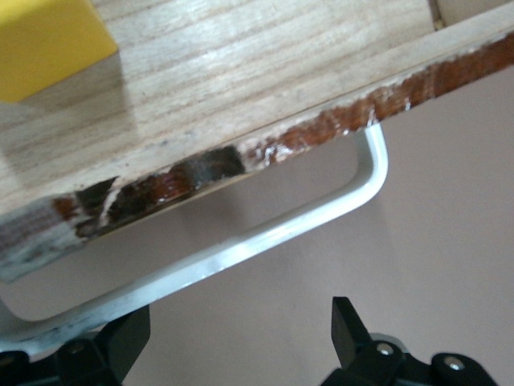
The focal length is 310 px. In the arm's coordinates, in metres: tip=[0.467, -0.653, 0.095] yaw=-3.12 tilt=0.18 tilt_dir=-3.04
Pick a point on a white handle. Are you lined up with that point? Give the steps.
White handle: pixel (30, 337)
Going straight down, the gripper lands at: (225, 261)
Error right in the image ≈ -0.088 m
Error up in the image ≈ 0.010 m (measured parallel to the ground, though from here the point appears below the landing spot)
Image right, in the arm's axes = (cos(yaw), sin(yaw)) = (cos(-3.12), sin(-3.12)) = (-1.000, -0.022)
Image up, in the arm's axes = (-sin(yaw), cos(yaw)) = (0.022, -1.000)
Move = error right × image right + error up × image up = -0.088 × (-1.000, -0.022) + 0.010 × (0.022, -1.000) = (0.088, -0.008) m
Goal = tip + move = (0.467, -0.653) + (0.088, -0.008) = (0.555, -0.661) m
Length of the move = √(0.088² + (-0.008)²) = 0.088 m
Lined up (within 0.02 m)? 0.088 ≥ 0.02, so no
